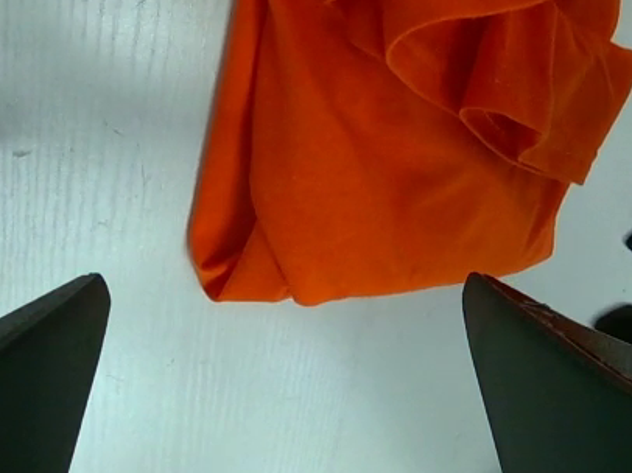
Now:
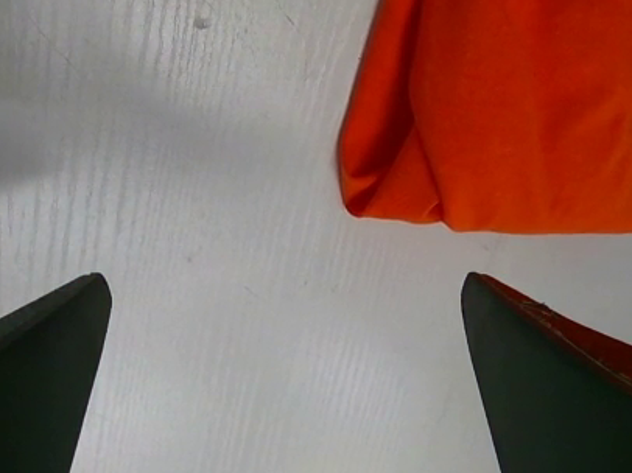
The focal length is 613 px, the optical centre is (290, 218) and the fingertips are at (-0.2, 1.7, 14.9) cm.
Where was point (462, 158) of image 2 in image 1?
[307, 246]
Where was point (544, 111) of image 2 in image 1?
[389, 193]
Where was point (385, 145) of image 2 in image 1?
[233, 236]
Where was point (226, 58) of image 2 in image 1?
[54, 179]
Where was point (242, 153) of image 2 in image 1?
[86, 258]
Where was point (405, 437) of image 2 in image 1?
out of view
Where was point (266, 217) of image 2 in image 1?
[121, 313]
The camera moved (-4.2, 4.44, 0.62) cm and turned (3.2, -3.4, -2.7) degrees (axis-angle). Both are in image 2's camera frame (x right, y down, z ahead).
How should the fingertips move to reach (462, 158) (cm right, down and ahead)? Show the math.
Same point in image 1: (307, 246)
Lens distortion: small
Without the rotation = (307, 246) rotated by (-3.2, 3.4, 2.7) degrees = (341, 282)
Parallax in y = 282 − 158 = 124 px
Pixels from centre = 282 − 218 = 64 px
Depth = (focal length × move down − pixels from centre × move ahead) / parallax = (613 × 4.44 − 64 × 0.62) / 124 = (2721.72 − 39.68) / 124 = 2682.04 / 124 = 21.6 cm
Right of the camera = (x − centre x) × depth / focal length = (462 − 290) × 21.6 / 613 = 6.1 cm
Down from the camera = (y − centre y) × depth / focal length = (158 − 218) × 21.6 / 613 = -2.1 cm
Offset = (right, down, depth) − fingertips = (6.1, -2.1, 21.6) − (-0.2, 1.7, 14.9) = (6.3, -3.8, 6.7) cm
Is that point where the fingertips would close? no
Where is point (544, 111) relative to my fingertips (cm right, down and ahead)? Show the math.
Same point in image 1: (389, 193)
Lens distortion: small
Without the rotation = (389, 193) rotated by (-3.2, 3.4, 2.7) degrees = (427, 233)
Parallax in y = 233 − 111 = 122 px
Pixels from centre = 233 − 218 = 15 px
Depth = (focal length × move down − pixels from centre × move ahead) / parallax = (613 × 4.44 − 15 × 0.62) / 122 = (2721.72 − 9.3) / 122 = 2712.42 / 122 = 22.2 cm
Right of the camera = (x − centre x) × depth / focal length = (544 − 290) × 22.2 / 613 = 9.2 cm
Down from the camera = (y − centre y) × depth / focal length = (111 − 218) × 22.2 / 613 = -3.9 cm
Offset = (right, down, depth) − fingertips = (9.2, -3.9, 22.2) − (-0.2, 1.7, 14.9) = (9.4, -5.6, 7.3) cm
Is that point where the fingertips would close? no
